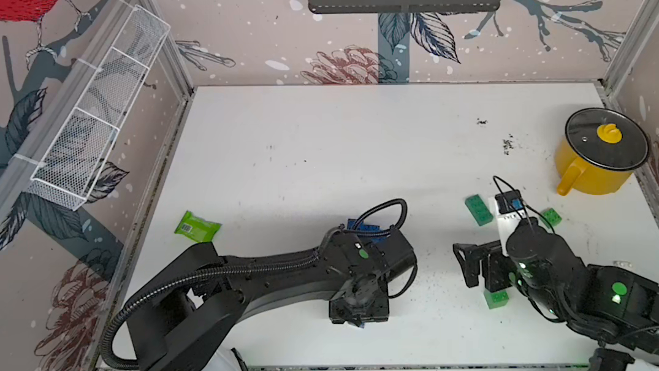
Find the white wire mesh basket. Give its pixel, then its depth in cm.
(74, 160), 81.2 cm
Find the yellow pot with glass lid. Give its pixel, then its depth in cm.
(600, 149), 95.8 cm
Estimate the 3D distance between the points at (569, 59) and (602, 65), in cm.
9.8
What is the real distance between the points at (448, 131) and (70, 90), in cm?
81.6
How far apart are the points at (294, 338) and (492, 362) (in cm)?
36.4
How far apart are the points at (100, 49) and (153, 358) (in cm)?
61.4
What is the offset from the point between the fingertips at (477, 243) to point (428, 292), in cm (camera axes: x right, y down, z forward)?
-7.2, 12.6, 10.8
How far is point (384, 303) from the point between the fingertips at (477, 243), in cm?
18.9
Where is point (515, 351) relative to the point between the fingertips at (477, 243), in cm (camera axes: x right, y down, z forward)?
7.8, 20.6, 3.9
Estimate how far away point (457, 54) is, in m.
1.21
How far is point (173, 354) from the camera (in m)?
0.43
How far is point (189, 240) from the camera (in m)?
0.95
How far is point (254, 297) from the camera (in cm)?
47.0
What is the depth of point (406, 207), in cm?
75.7
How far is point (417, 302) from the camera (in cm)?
86.3
